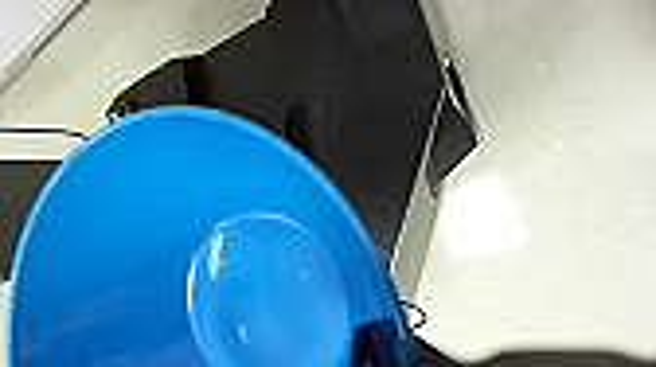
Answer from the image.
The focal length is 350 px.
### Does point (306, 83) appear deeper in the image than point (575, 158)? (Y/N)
N

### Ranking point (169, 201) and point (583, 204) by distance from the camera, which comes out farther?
point (583, 204)

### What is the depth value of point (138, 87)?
about 711 millimeters

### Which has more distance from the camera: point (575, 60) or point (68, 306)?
point (575, 60)

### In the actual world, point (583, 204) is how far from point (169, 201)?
about 722 millimeters

